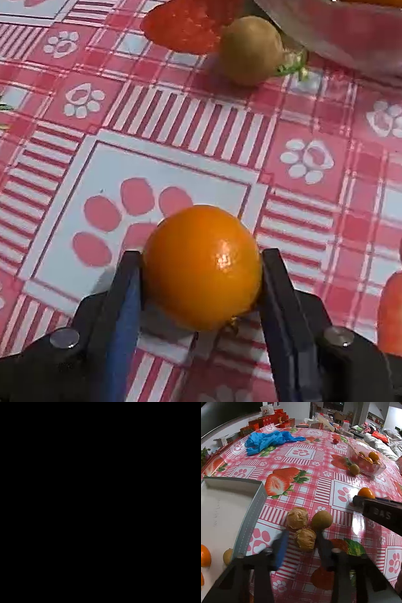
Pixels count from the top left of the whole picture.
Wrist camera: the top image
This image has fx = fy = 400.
(1) Is the camera closer to point (352, 285) than to the orange at (202, 267)?
Solution: no
(2) Depth to point (358, 140), please. Measure in centimeters. A rough figure will do. Leave out the unit.
Solution: 14
(3) distance point (358, 140) and the orange at (202, 267)
Measure in centimeters. A rough figure will do. Leave out the unit.
Solution: 8
(4) the depth at point (217, 90)? Measure in centimeters. A rough figure will do. Leave out the unit.
Solution: 16
(5) Depth estimate for point (80, 42), please. Measure in centimeters. A rough figure will do. Leave out the unit.
Solution: 18
